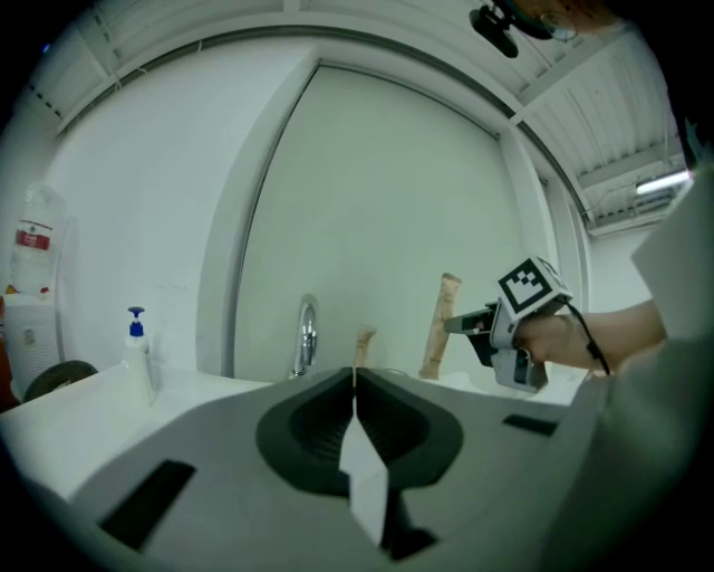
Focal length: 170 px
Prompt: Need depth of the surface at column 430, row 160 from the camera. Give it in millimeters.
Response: about 687 mm

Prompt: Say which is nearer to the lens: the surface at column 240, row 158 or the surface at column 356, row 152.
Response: the surface at column 240, row 158

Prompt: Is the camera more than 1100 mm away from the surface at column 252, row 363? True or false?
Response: false

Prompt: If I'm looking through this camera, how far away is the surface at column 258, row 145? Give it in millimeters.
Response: about 411 mm

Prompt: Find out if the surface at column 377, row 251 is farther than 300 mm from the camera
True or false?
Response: true

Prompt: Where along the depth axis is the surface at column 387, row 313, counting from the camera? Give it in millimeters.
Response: about 565 mm

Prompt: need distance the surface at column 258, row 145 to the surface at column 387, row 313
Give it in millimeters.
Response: about 721 mm

